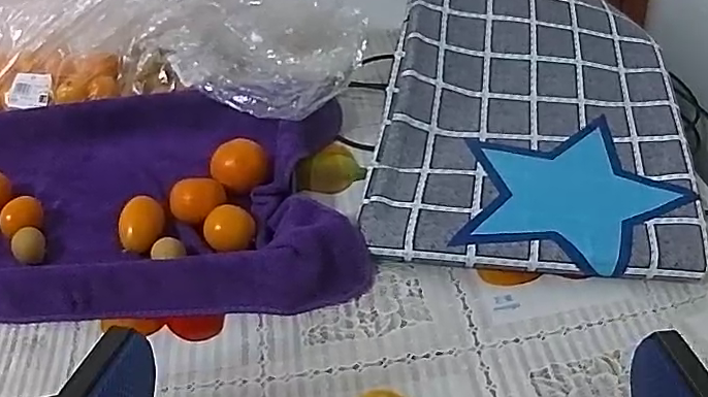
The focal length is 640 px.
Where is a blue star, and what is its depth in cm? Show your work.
Pixel: (573, 196)
Edges: (485, 171), (670, 211)
Span in the image = sqrt((670 - 485)^2 + (211 - 171)^2) = 189 px
Physical span ≈ 13.4 cm
Distance from the camera = focal length * physical span / span in the image = 640 * 13.4 / 189 = 45.4 cm
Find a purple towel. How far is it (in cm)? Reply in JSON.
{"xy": [85, 159], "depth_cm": 49.8}
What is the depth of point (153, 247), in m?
0.39
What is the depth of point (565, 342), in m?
0.35
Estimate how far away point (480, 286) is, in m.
0.39
